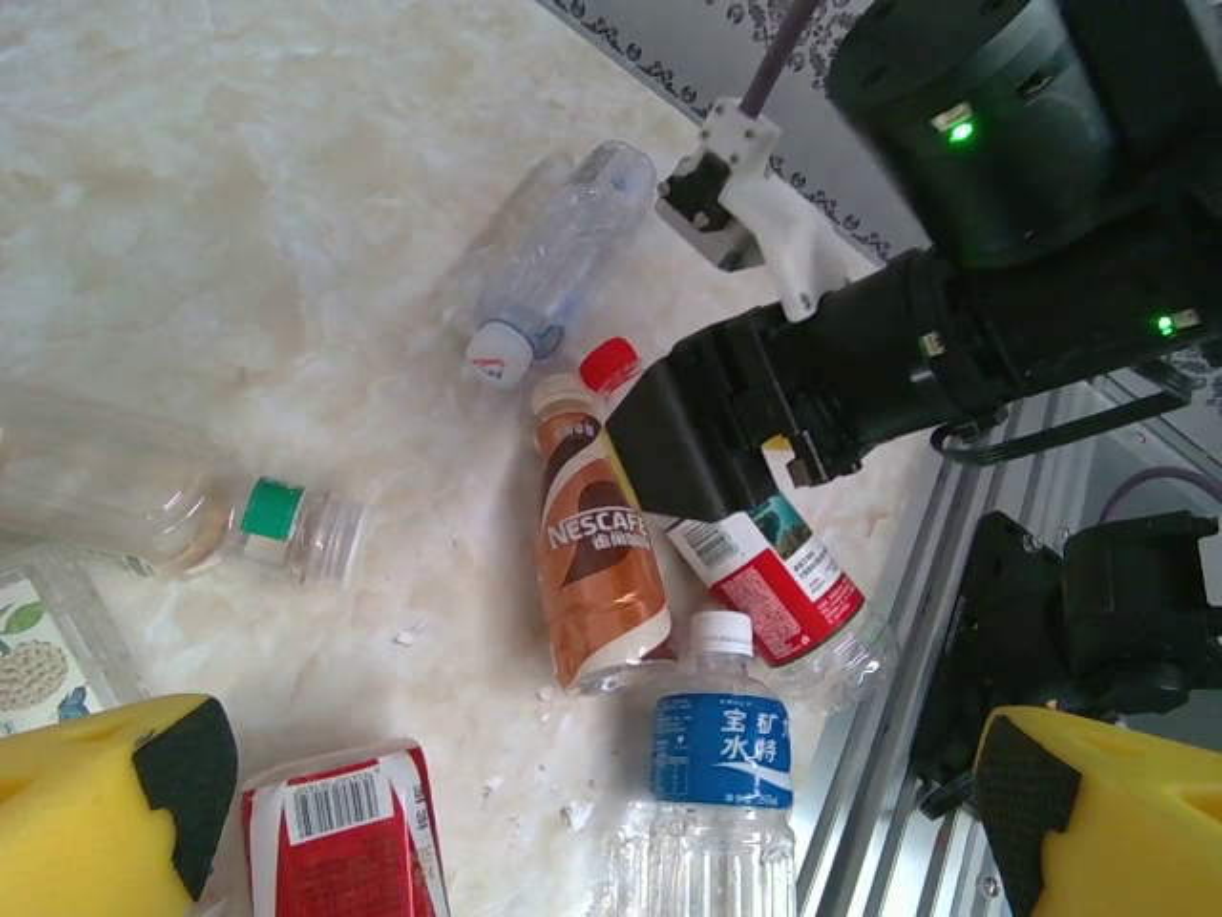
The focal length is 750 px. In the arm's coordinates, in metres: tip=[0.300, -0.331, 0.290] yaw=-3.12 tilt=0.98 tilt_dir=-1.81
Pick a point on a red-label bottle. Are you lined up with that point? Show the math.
Red-label bottle: pixel (346, 841)
Spot straight below the gripper: (389, 808)
Offset right in the picture: about -0.013 m
Offset up in the picture: about -0.012 m
Picture right, in the arm's axes = (cos(yaw), sin(yaw)) = (cos(-3.12), sin(-3.12)) = (-1.000, -0.022)
Picture up, in the arm's axes = (-sin(yaw), cos(yaw)) = (0.022, -1.000)
Move = offset right * picture right + offset up * picture up = -0.013 * (-1.000, -0.022) + (-0.012) * (0.022, -1.000) = (0.013, 0.012) m
Target = tip + move = (0.300, -0.331) + (0.013, 0.012) = (0.313, -0.319) m
Distance to move = sqrt(0.013^2 + 0.012^2) = 0.018 m
Lined up (within 0.02 m)? 0.018 < 0.02, so yes
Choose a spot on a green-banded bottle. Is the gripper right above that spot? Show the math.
Green-banded bottle: pixel (212, 518)
Spot straight below the gripper: (389, 808)
Offset right in the picture: about -0.088 m
Offset up in the picture: about 0.121 m
Picture right, in the arm's axes = (cos(yaw), sin(yaw)) = (cos(-3.12), sin(-3.12)) = (-1.000, -0.022)
Picture up, in the arm's axes = (-sin(yaw), cos(yaw)) = (0.022, -1.000)
Move = offset right * picture right + offset up * picture up = -0.088 * (-1.000, -0.022) + 0.121 * (0.022, -1.000) = (0.091, -0.119) m
Target = tip + move = (0.300, -0.331) + (0.091, -0.119) = (0.391, -0.450) m
Distance to move = sqrt(0.091^2 + (-0.119)^2) = 0.150 m
Lined up (within 0.02 m)? 0.150 >= 0.02, so no
